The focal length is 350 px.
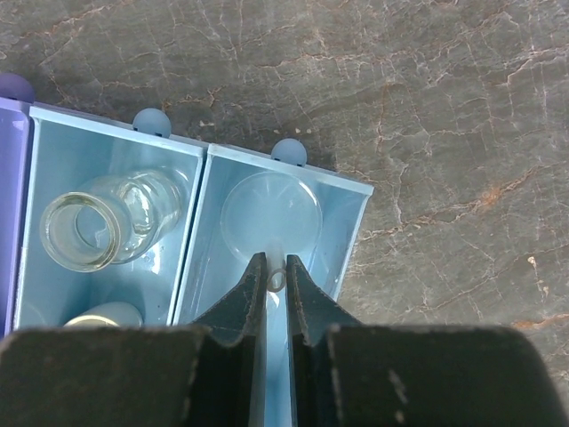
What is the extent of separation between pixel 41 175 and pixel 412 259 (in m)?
0.219

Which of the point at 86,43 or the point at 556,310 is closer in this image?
the point at 86,43

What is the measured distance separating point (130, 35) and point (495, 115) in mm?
234

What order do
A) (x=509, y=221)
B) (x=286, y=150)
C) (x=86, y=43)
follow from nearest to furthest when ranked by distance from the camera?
(x=286, y=150) < (x=86, y=43) < (x=509, y=221)

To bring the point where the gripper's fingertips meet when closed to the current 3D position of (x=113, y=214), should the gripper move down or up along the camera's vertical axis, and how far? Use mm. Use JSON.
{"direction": "up", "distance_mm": 21}

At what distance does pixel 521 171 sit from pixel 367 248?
113 millimetres

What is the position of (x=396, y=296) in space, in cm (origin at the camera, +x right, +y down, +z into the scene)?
(7.9, 5.8, 24.2)

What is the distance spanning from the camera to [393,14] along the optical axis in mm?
209

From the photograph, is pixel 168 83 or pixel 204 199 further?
pixel 168 83

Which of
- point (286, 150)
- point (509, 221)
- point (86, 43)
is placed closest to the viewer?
point (286, 150)

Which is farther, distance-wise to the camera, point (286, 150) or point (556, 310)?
point (556, 310)

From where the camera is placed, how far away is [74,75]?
0.214 m

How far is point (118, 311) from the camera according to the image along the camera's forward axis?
0.213 meters

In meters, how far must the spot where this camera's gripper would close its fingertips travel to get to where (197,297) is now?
0.104

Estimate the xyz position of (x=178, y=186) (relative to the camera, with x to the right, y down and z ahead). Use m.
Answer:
(-0.067, -0.018, 0.224)

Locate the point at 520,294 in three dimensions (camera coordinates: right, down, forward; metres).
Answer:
(0.168, 0.057, 0.243)

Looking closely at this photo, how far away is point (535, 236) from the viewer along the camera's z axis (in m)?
0.236

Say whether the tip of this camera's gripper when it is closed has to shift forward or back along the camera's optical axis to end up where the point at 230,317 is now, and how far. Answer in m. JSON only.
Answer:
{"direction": "back", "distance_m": 0.065}

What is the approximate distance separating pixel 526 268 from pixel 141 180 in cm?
25.8

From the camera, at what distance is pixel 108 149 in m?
0.213

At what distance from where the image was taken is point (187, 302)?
184 millimetres

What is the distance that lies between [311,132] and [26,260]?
0.168m

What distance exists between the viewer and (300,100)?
21.8 centimetres

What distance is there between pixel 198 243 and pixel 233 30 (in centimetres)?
13.2

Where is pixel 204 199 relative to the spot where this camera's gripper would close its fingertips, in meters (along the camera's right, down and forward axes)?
(-0.033, -0.027, 0.008)

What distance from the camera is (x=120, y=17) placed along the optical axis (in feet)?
0.684

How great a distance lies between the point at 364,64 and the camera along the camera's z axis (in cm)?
21.5
